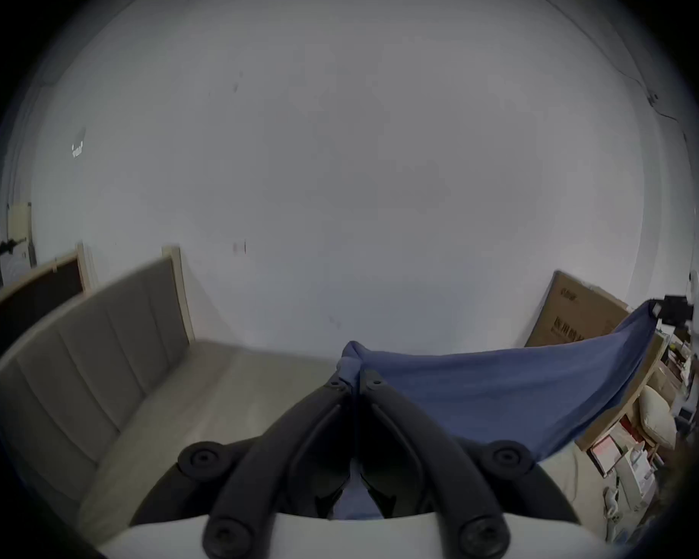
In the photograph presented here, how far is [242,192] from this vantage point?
0.575m

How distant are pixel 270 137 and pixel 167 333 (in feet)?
2.357

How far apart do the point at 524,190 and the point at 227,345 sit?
49.33 inches

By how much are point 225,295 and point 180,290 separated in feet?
0.631

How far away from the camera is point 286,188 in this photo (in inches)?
22.68

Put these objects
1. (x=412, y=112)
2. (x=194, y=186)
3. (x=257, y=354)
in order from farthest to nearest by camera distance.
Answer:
1. (x=257, y=354)
2. (x=194, y=186)
3. (x=412, y=112)

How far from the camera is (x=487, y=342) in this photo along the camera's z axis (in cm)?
76.6

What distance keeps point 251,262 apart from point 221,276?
0.437 feet

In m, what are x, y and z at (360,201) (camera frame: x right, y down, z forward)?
(0.030, -0.223, 0.590)

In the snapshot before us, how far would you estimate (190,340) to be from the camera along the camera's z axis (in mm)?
703

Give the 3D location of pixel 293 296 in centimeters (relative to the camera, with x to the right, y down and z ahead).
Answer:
(-18.4, 5.4, 68.9)

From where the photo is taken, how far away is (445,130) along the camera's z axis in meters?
0.510

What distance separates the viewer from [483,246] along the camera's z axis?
2.072 feet

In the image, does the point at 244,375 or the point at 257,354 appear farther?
the point at 257,354

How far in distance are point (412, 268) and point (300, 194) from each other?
15.98 inches

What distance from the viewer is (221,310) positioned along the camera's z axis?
708 mm

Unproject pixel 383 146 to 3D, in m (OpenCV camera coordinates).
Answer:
(0.094, -0.376, 0.536)

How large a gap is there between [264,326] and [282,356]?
13.0cm

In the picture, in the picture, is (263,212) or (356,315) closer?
(263,212)

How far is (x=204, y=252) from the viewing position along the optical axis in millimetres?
634

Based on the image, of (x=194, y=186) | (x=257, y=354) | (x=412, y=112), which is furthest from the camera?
(x=257, y=354)

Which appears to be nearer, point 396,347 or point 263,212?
point 263,212

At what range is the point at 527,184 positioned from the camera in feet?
1.794
